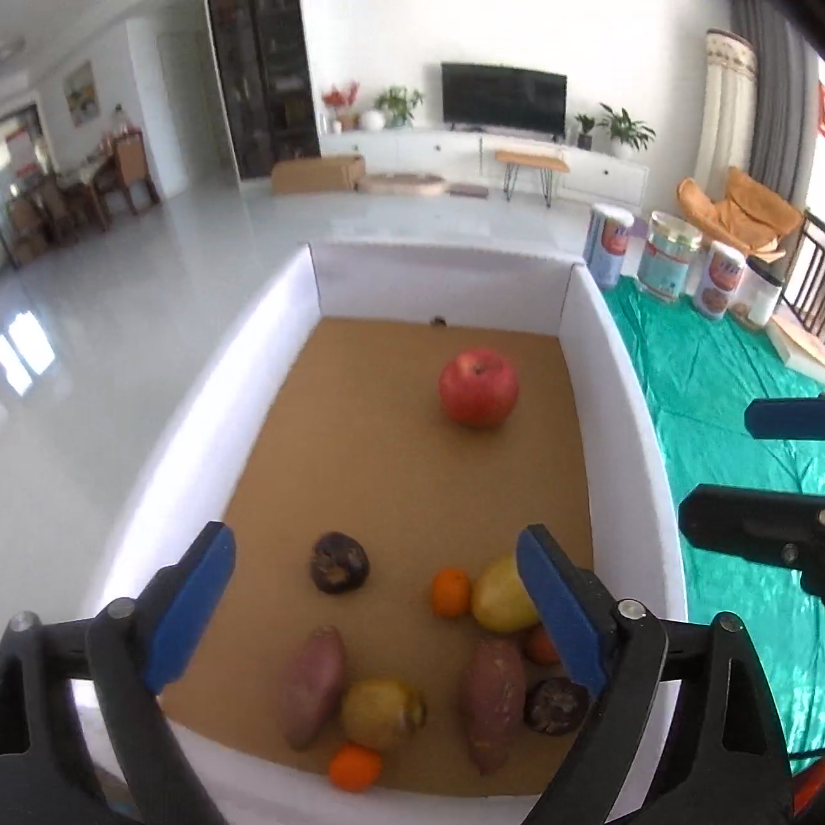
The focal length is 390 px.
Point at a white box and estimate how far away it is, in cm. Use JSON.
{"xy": [613, 356], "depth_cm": 25.1}
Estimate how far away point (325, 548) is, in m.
0.248
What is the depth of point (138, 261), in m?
2.156
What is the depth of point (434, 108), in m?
2.118
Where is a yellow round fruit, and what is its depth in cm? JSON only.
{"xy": [502, 594], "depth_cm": 20.3}
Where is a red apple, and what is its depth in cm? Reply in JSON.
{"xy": [478, 395], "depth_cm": 30.0}
